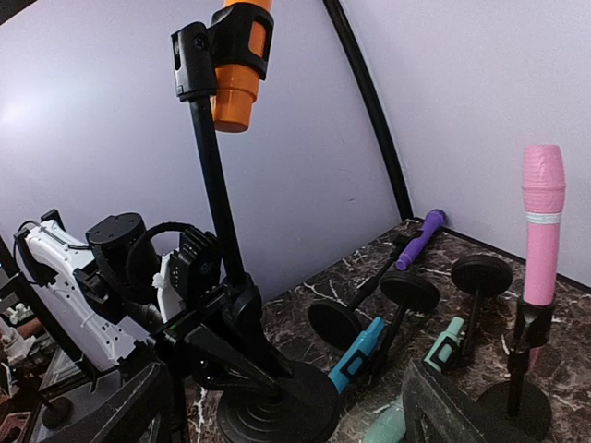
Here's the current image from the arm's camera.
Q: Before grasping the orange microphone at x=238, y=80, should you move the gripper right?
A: No.
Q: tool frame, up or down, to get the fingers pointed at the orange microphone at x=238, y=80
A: Move the gripper up.
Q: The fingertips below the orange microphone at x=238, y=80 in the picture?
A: Yes.
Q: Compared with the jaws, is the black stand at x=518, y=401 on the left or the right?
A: Confirmed: right.
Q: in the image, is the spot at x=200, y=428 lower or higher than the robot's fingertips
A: In the image, the spot at x=200, y=428 appears lower than the robot's fingertips.
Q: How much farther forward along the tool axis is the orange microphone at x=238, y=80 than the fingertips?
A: Roughly 12.7 cm ahead of the tips.
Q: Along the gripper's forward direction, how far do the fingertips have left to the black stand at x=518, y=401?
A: Looks like 8.0 cm.
